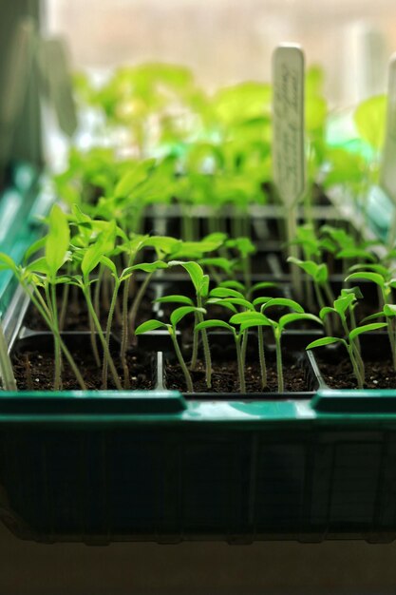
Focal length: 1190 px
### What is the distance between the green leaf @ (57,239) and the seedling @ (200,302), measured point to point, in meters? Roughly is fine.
The actual distance between the green leaf @ (57,239) and the seedling @ (200,302) is close to 0.06 m.

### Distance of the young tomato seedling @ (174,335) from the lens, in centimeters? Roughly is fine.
Relative to the camera, the young tomato seedling @ (174,335) sits at a depth of 39 cm.

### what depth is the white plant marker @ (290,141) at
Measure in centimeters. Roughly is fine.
From the lens, the white plant marker @ (290,141) is about 45 cm away.

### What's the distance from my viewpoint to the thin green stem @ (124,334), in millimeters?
The camera is separated from the thin green stem @ (124,334) by 416 mm.

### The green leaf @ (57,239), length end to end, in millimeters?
A ruler laid along the green leaf @ (57,239) would read about 23 mm.

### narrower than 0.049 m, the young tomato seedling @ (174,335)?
yes

